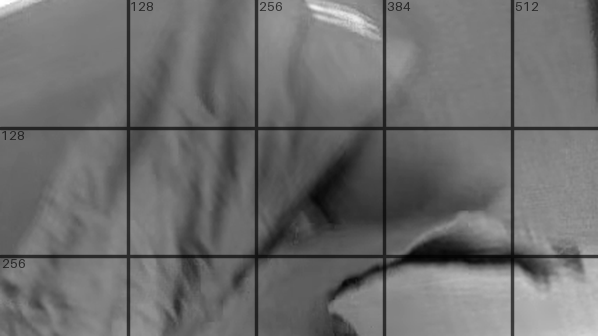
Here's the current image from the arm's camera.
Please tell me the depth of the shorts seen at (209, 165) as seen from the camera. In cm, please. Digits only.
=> 46
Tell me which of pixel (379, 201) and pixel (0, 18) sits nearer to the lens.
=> pixel (379, 201)
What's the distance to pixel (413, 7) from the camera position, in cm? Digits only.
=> 43
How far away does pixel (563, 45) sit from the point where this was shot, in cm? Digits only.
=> 37
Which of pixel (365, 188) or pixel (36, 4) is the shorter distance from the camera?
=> pixel (365, 188)
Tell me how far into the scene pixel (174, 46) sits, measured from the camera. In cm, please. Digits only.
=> 51
